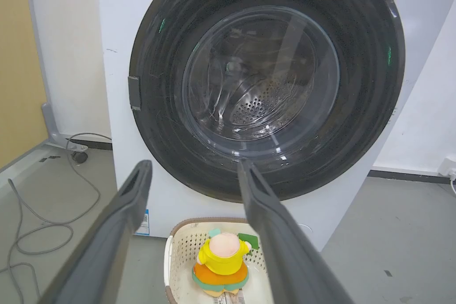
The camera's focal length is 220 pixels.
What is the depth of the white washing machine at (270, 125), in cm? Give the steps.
True size ≈ 60.1 cm
Edge pixels: (111, 125), (393, 125)
Size in the image = 393 − 111 = 282 px
Depth = focal length × true size ÷ size in the image = 220 × 60.1 ÷ 282 = 46.9 cm
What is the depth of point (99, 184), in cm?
89.5
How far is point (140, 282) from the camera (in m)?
0.567
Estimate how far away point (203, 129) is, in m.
0.505
